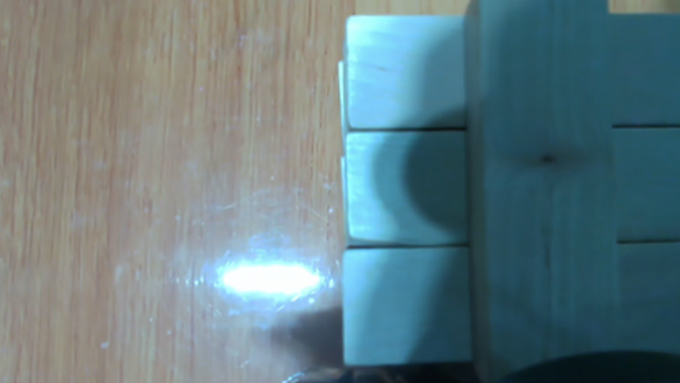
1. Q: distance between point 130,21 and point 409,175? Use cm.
16.6 cm
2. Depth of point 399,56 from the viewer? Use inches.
5.1 in
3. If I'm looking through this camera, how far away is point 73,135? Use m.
0.243 m
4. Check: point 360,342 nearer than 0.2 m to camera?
Yes
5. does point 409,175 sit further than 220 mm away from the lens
No
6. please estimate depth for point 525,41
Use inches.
4.6 in
